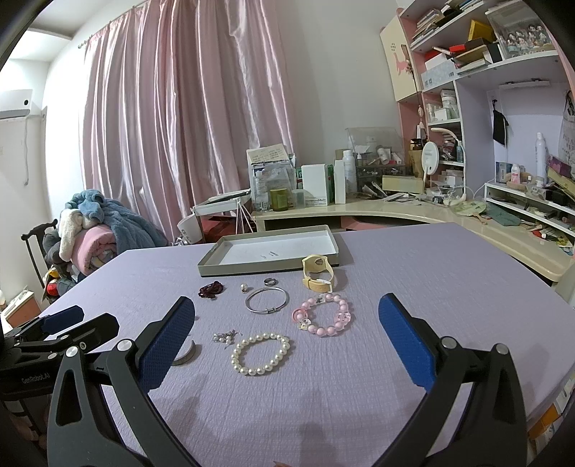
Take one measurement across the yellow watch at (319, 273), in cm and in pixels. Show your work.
Physical size ≈ 5.7 cm
Edge pixels: (303, 274), (334, 273)
Size in the image = √((334 − 303)² + (274 − 273)²) = 31 px
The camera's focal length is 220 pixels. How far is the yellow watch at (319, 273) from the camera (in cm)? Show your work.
Distance = focal length × physical size ÷ size in the image = 220 × 5.7 ÷ 31 = 40.5 cm
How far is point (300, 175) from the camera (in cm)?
102.8
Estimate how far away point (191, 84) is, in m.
1.04
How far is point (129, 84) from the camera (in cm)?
99.6
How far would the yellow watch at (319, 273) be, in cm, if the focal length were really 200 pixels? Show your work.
Distance = focal length × physical size ÷ size in the image = 200 × 5.7 ÷ 31 = 36.8 cm
